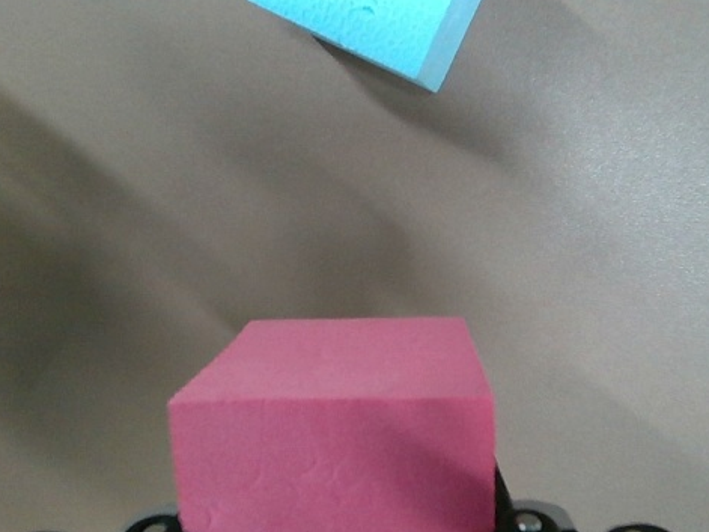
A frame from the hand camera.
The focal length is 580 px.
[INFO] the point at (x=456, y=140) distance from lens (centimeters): 22.9
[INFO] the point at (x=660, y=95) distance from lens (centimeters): 20.7
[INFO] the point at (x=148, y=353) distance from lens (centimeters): 28.5
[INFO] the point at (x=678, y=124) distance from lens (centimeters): 20.7
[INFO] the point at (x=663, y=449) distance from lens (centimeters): 23.5
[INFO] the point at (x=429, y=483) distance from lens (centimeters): 10.7
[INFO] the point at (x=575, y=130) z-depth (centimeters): 21.7
